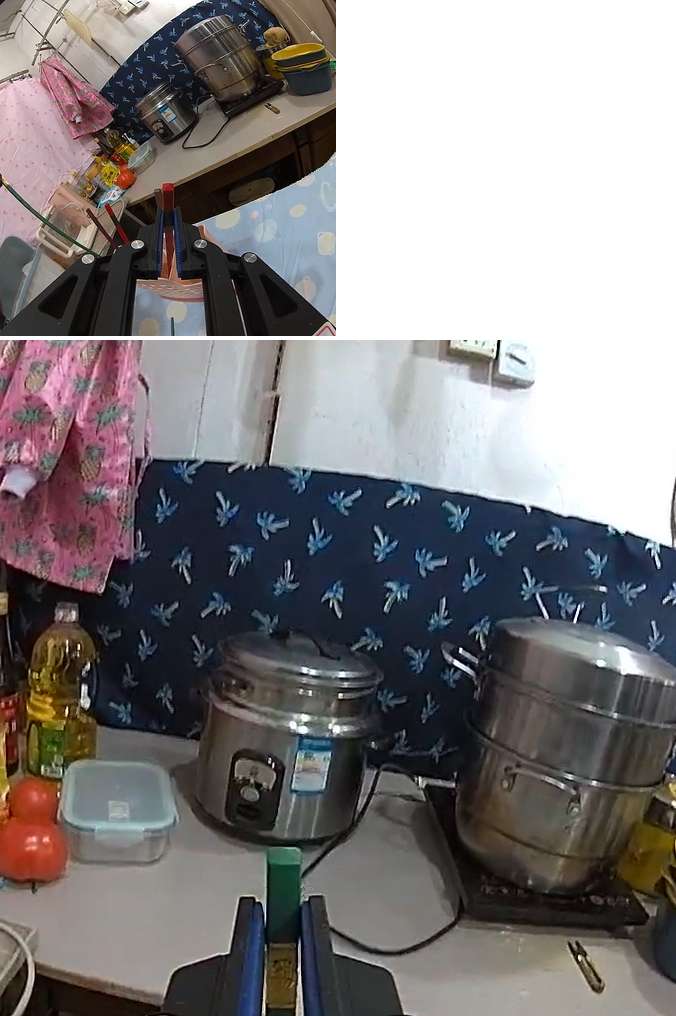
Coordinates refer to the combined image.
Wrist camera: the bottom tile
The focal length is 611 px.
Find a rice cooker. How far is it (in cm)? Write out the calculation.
Pixel: (291, 747)
Edges: (203, 726), (366, 756)
Size in pixels = sqrt((366 - 203)^2 + (756 - 726)^2) = 166 px
Real size ≈ 22.4 cm
Distance from the camera = focal length * real size / size in pixels = 611 * 22.4 / 166 = 82.4 cm
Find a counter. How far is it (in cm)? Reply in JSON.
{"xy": [479, 984], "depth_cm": 61.8}
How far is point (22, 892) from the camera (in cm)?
64.9
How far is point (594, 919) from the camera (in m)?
0.720
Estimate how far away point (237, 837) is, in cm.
85.7
